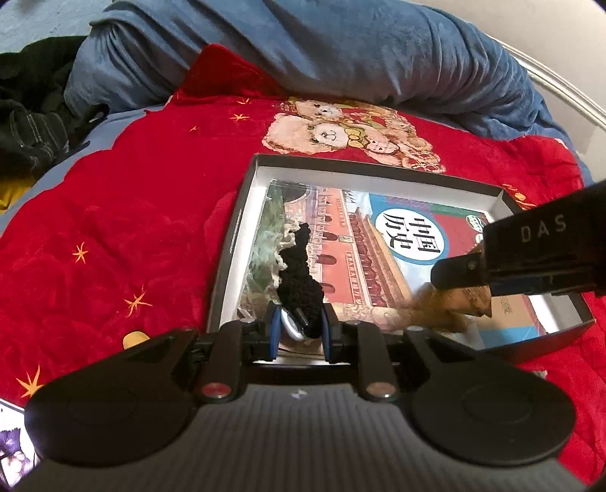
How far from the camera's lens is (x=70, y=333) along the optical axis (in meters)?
0.137

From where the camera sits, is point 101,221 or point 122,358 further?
point 101,221

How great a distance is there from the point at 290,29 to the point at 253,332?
1.834ft

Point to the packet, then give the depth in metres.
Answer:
(470, 299), 0.156 metres

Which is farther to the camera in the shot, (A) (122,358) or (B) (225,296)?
(B) (225,296)

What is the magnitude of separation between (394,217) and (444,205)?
0.269 feet

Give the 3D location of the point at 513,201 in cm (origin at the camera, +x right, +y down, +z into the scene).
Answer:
(27.3, -5.1, 28.4)

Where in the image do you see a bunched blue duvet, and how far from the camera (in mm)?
(303,45), 461 mm

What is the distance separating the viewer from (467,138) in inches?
21.29

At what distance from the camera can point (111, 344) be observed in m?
0.146

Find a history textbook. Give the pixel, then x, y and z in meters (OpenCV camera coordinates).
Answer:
(379, 257), at (0.067, 0.014, 0.233)

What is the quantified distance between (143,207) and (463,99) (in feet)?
2.427

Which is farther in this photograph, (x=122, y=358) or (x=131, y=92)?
(x=131, y=92)

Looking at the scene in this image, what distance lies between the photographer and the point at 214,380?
0.064 meters

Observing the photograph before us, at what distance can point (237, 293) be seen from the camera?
0.185 metres

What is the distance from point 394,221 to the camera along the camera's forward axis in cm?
27.1

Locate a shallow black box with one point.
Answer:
[232, 235]

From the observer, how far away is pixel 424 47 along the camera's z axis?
449 millimetres

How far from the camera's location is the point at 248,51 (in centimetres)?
44.5

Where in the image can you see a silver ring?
[291, 328]

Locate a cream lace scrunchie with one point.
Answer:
(302,274)

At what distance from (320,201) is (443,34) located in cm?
52.9

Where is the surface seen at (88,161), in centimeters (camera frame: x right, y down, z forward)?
(-26.5, -9.9, 27.0)
